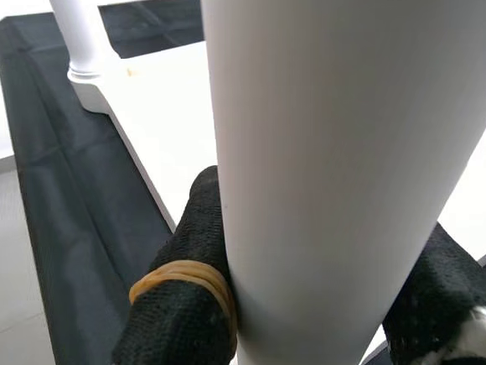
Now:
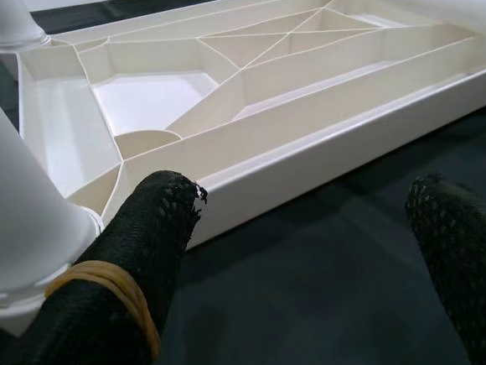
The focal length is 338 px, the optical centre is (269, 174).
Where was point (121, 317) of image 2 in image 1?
on the gripper
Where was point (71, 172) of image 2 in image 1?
hidden
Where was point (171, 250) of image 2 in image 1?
on the gripper
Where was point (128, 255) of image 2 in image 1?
on the gripper
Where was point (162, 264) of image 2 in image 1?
on the gripper
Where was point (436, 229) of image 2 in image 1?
on the gripper
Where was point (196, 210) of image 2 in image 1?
on the gripper
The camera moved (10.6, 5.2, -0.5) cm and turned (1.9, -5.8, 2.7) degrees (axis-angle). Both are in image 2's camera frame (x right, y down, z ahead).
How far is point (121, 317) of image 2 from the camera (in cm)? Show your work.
In image 1: it moves with the camera, so can't triangulate
Depth ≈ 5.7 cm
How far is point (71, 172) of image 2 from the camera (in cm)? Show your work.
In image 1: hidden, so can't triangulate
Depth ≈ 20.7 cm
